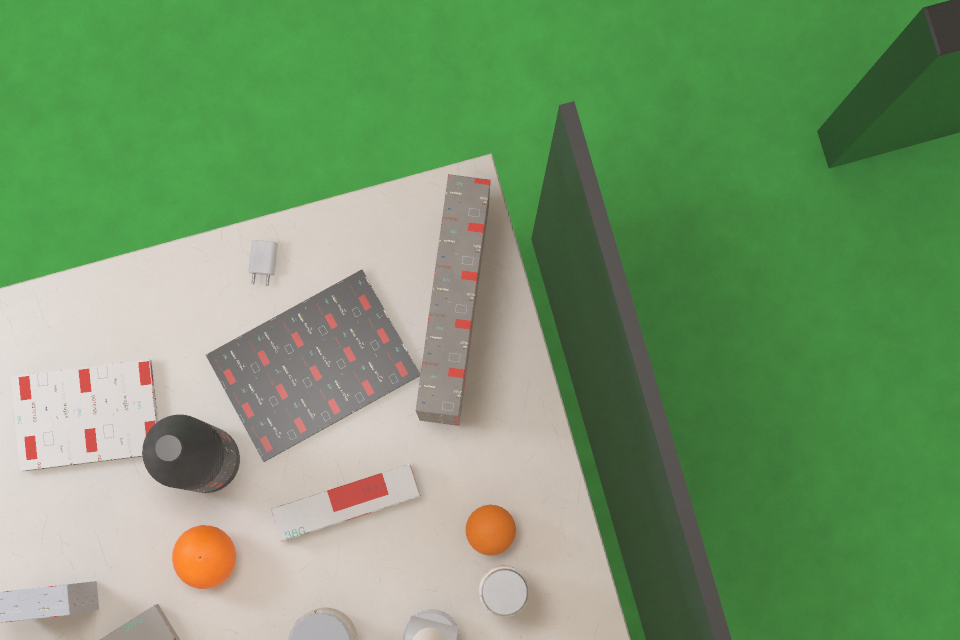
I want to know how far the book located at (313, 365) is from the camera. Roughly is fine. Don't use digits.
Two hundred forty-two centimetres.
I'd like the distance from the camera to the plug located at (263, 259). Roughly is fine. Don't use digits.
Two hundred forty-three centimetres.
Please report the distance between the lens and the jar located at (504, 591). Roughly is fine. Don't use digits.
Two hundred twenty-seven centimetres.
